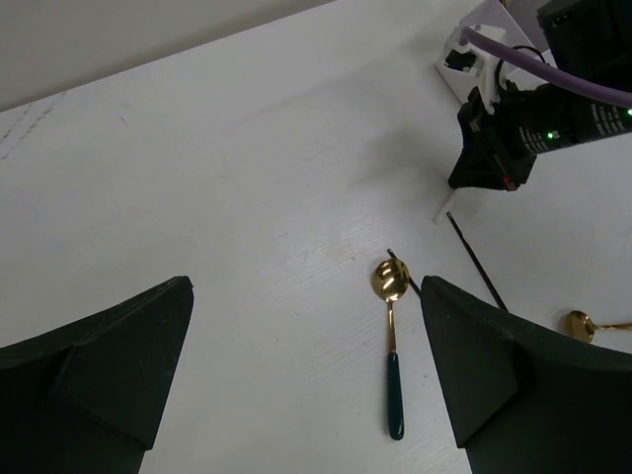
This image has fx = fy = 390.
For this image, is the camera closer to the spot at column 483, row 216 or not, when compared with the spot at column 477, row 363? True or false? False.
What's the camera depth reading for the spot at column 452, row 24? About 54.9 centimetres.
camera to the spot at column 571, row 299 distance pls About 45.6 centimetres.
Which is the more distant of the spot at column 459, row 189 and the spot at column 264, row 320? The spot at column 459, row 189.
How far apart, point to point, are the spot at column 452, row 24 and the spot at column 477, row 363? About 58.7 centimetres.
Looking at this photo, what's the depth of the spot at column 198, row 312? About 40.2 centimetres.
